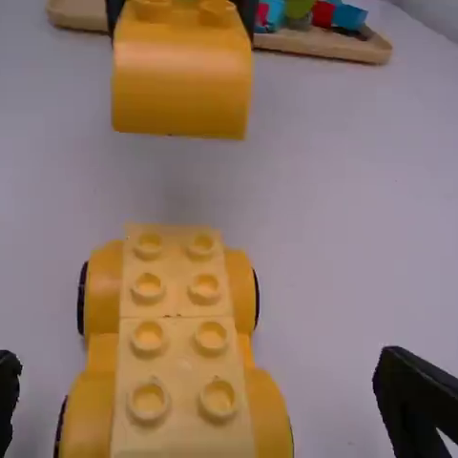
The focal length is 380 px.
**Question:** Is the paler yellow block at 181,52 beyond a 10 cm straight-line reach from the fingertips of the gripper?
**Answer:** No.

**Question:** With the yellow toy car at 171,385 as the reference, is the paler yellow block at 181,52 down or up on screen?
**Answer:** Up.

